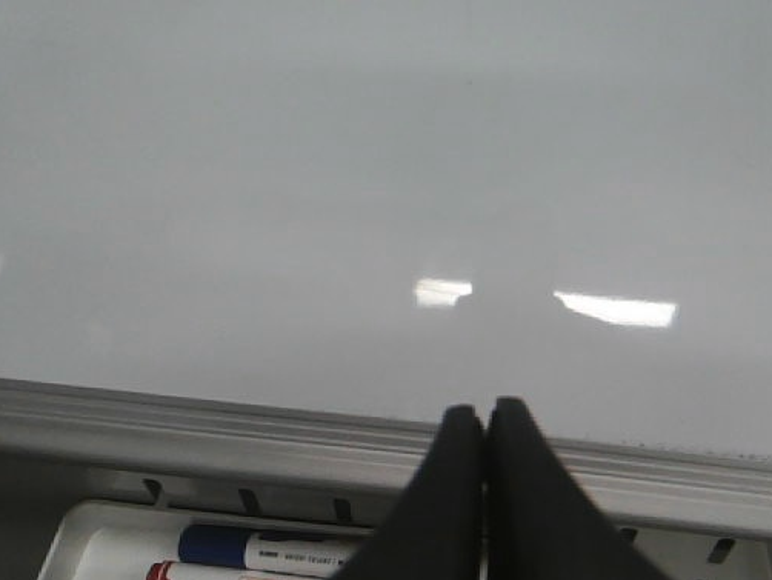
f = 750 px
Question: How much further along its pointing direction must the tool tip go to reach the level of the white tray at (83, 548), in inches?
Answer: 6.7

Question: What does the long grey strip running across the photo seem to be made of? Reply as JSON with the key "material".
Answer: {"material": "metal"}

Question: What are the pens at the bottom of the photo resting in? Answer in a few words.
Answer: A white tray

Question: How far in the gripper's pointing direction does the rail at (222, 431) lie beyond the fingertips, in inches?
Answer: 2.9

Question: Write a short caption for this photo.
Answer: Marker pens below a glossy board

Question: Lining up with the white tray at (83, 548) — what's the left/right and up/down move for the gripper, in inches? Count right and down as positive.
Answer: (-6.9, 6.6)

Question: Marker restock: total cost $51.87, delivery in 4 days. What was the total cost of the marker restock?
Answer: The total cost of the marker restock was $51.87.

